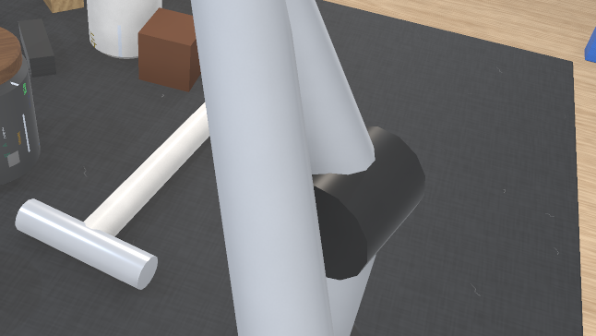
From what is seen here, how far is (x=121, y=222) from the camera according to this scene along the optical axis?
53.1cm

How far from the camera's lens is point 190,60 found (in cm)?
67.2

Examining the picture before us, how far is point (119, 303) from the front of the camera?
49.5 centimetres

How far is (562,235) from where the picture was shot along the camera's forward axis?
61.3 cm

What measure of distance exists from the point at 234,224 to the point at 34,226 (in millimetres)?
268

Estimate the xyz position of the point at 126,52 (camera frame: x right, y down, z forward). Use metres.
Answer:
(-0.176, -0.119, 0.711)

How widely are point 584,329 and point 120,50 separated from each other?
1.295m

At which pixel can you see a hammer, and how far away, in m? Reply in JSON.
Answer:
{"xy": [116, 211], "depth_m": 0.529}

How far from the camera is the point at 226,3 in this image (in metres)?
0.298

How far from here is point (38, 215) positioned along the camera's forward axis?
51.2 centimetres

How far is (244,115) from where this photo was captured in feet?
0.977

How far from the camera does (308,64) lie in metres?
0.323

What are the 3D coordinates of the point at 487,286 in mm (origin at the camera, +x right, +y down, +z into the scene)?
(149, 93, 557)

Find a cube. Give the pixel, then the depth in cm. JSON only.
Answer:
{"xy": [169, 51], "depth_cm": 66.9}
